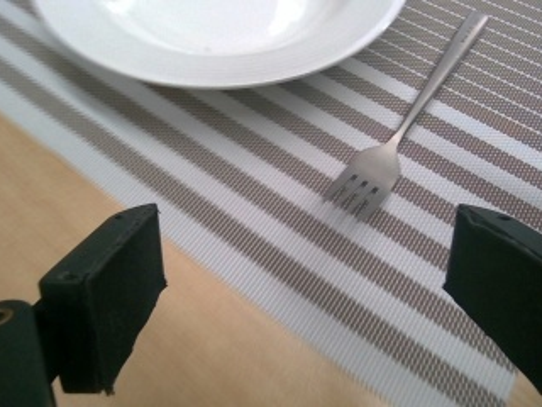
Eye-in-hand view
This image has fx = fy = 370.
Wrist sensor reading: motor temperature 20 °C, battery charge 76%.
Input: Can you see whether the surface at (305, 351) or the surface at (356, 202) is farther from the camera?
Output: the surface at (356, 202)
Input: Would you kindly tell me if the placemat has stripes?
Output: Yes, it does.
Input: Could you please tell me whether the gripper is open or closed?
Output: It is open.
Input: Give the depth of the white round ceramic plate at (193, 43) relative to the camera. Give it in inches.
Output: 8.5 inches
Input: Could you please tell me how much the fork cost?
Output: Sorry, I can't tell from the photo.
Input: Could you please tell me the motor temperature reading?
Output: It is 20 °C.
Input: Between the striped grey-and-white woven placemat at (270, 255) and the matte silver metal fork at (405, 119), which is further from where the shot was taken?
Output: the matte silver metal fork
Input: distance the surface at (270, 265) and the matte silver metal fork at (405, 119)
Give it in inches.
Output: 4.3 inches
